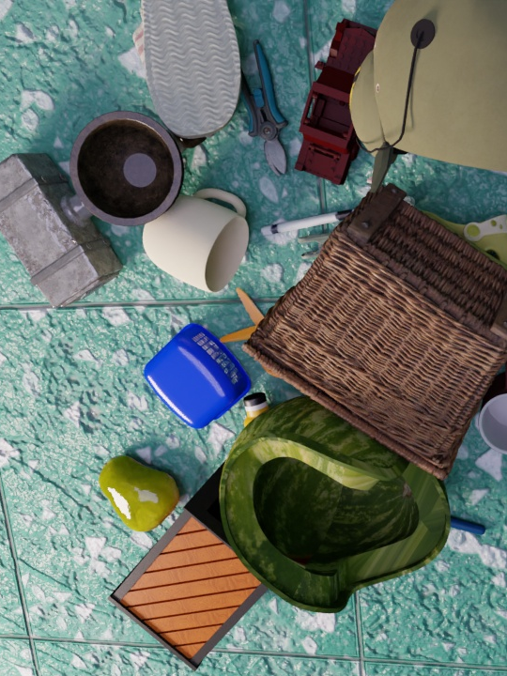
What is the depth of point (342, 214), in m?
0.99
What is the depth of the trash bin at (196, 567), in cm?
108.5
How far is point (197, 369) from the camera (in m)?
1.04
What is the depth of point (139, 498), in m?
1.10
